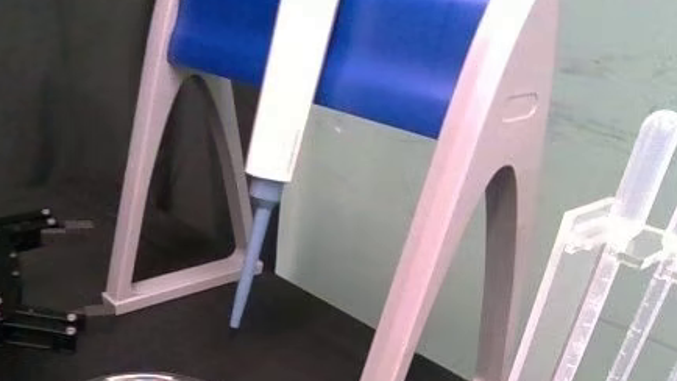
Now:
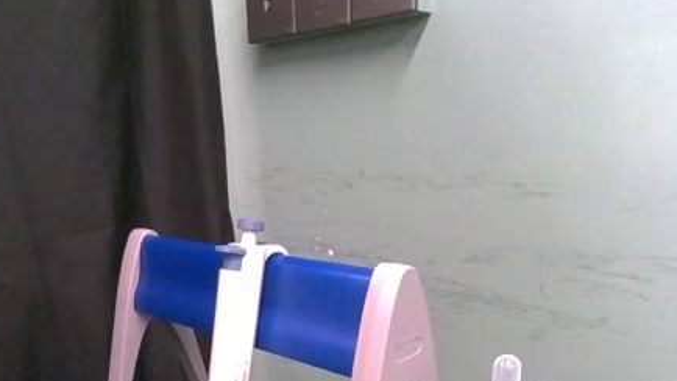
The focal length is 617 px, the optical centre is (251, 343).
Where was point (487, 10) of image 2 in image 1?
out of view
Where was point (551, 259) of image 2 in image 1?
[676, 73]
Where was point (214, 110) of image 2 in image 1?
out of view
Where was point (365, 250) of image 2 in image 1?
hidden
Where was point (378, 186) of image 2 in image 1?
out of view
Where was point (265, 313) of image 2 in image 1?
[334, 56]
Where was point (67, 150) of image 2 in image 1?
out of view
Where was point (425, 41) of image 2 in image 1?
out of view
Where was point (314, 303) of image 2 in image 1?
[402, 40]
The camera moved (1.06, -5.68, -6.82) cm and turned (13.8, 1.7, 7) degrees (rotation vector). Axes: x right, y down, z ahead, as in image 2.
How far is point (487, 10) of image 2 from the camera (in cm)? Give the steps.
Same point in image 1: out of view, so can't triangulate
Depth ≈ 64.6 cm
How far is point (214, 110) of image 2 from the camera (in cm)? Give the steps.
Same point in image 1: out of view, so can't triangulate
Depth ≈ 90.9 cm
